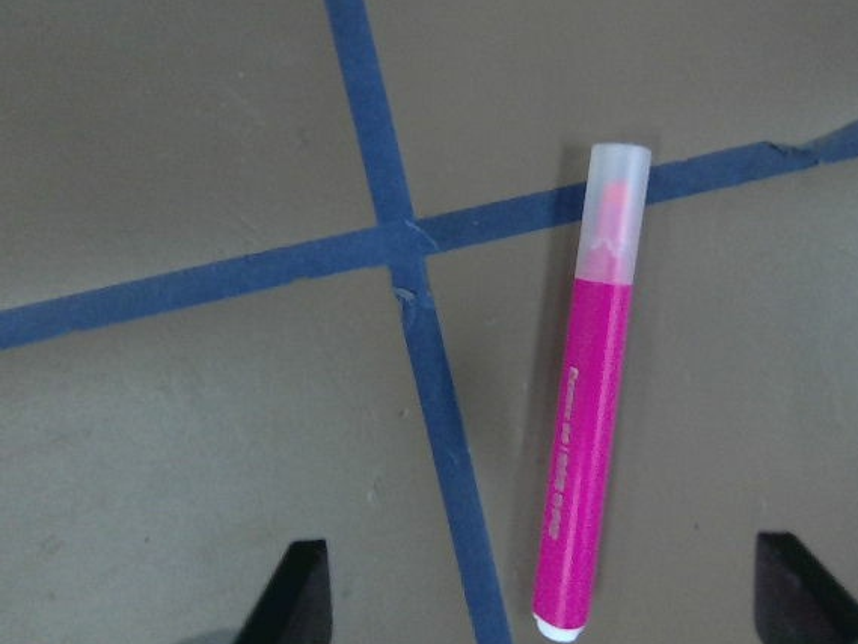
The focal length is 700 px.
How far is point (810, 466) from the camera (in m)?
0.203
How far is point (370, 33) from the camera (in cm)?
18.4
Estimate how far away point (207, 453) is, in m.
0.192
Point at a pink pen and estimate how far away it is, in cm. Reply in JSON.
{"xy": [618, 166], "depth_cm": 17.9}
